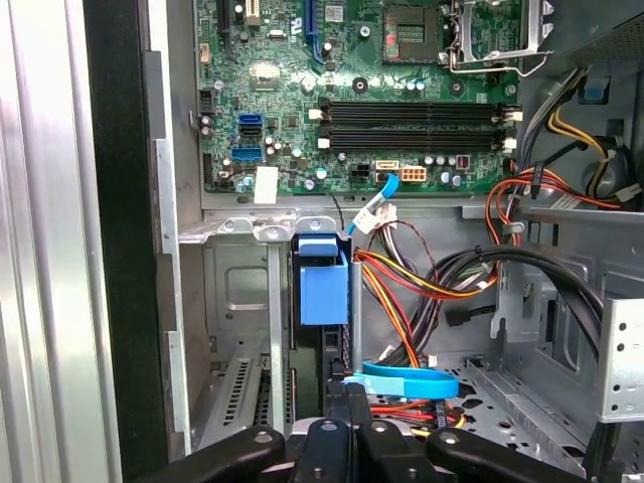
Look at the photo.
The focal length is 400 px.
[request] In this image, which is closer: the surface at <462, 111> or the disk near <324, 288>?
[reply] disk near <324, 288>
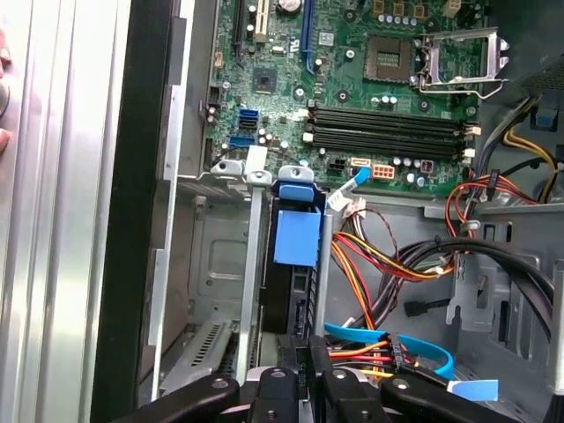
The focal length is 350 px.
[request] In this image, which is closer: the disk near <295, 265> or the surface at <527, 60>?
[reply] disk near <295, 265>
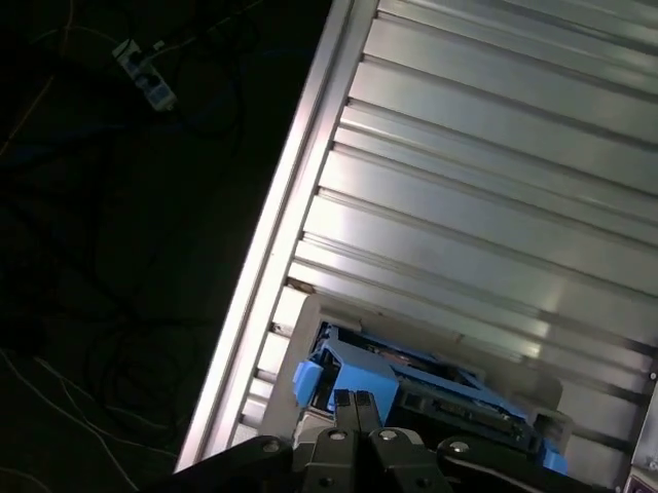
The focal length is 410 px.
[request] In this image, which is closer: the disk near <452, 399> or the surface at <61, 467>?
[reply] disk near <452, 399>
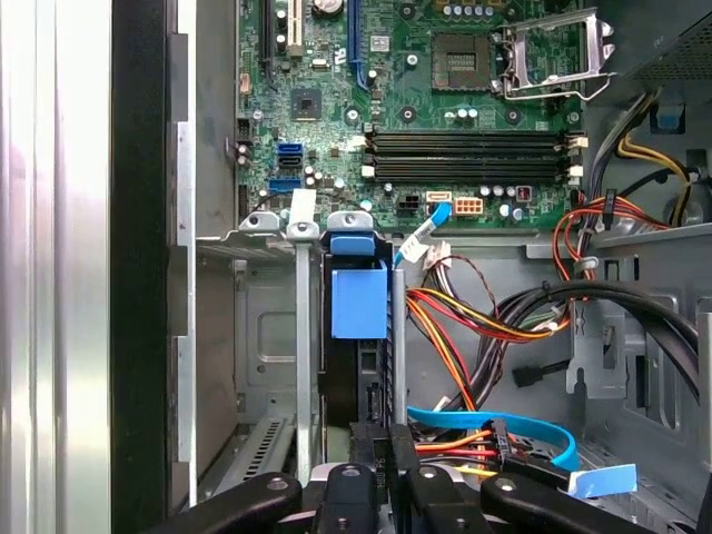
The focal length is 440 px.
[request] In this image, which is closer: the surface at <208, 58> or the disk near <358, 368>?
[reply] disk near <358, 368>
